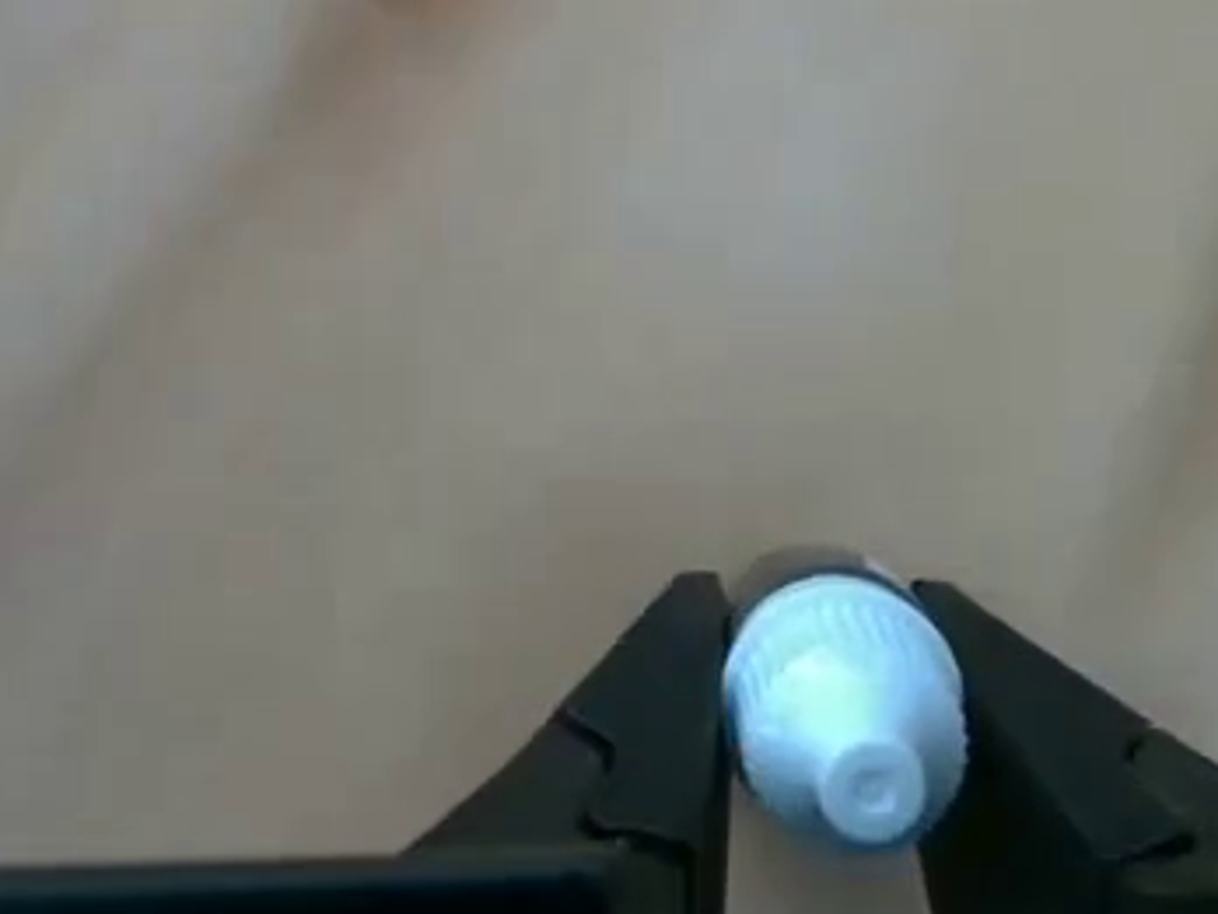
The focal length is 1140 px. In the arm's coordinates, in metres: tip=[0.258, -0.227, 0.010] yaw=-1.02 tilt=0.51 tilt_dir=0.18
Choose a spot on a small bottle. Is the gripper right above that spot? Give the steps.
Small bottle: at (841, 681)
Spot straight below the gripper: (826, 639)
Error right in the picture ≈ -0.009 m
Error up in the picture ≈ -0.001 m
Picture right, in the arm's axes = (cos(yaw), sin(yaw)) = (cos(-1.02), sin(-1.02)) = (0.523, -0.852)
Picture up, in the arm's axes = (-sin(yaw), cos(yaw)) = (0.852, 0.523)
Move = error right * picture right + error up * picture up = -0.009 * (0.523, -0.852) + (-0.001) * (0.852, 0.523) = (-0.006, 0.007) m
Goal = tip + move = (0.258, -0.227) + (-0.006, 0.007) = (0.252, -0.220) m
Distance to move = sqrt((-0.006)^2 + 0.007^2) = 0.009 m
Lined up (within 0.02 m)? 0.009 < 0.02, so yes
